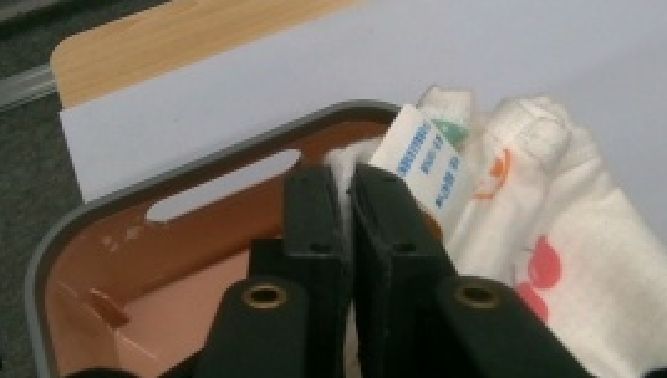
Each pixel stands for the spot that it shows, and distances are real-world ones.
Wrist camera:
Between the spot at pixel x=302, y=272 and the spot at pixel x=471, y=376, what's the distance? No need to be exact.
1 in.
depth of the spot at pixel x=227, y=322
No need to be exact.
3 in.
Find the depth of the white tag. No need to be exact.
5 in.
